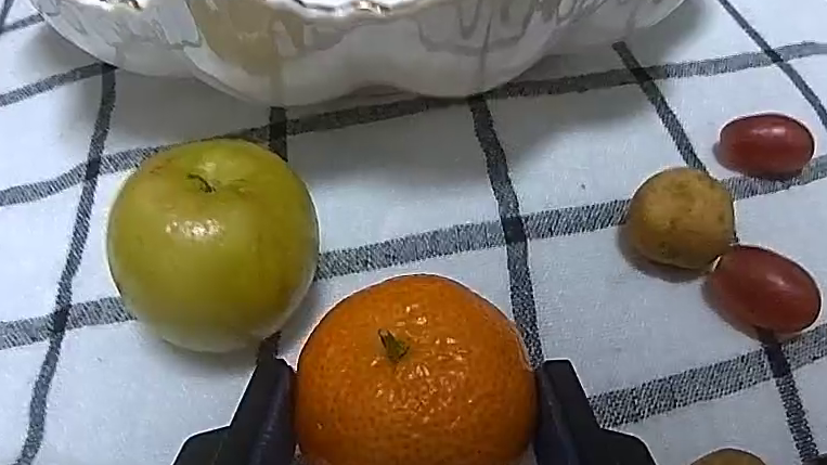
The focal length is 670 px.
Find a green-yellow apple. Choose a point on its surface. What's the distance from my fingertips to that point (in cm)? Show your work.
Where the fingertips would meet: pixel (411, 382), depth ≈ 13.1 cm
Green-yellow apple: pixel (212, 225), depth ≈ 12.8 cm
Forward = object depth − fingertip depth = 12.8 − 13.1 = -0.3 cm
Right of the fingertips ≈ -3.9 cm
Down from the fingertips ≈ -3.1 cm
Distance = √(forward² + right² + down²) = √((-0.3)² + (-3.9)² + (-3.1)²) = 5.0 cm
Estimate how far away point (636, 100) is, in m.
0.206
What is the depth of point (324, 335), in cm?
11.4
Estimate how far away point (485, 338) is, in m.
0.110
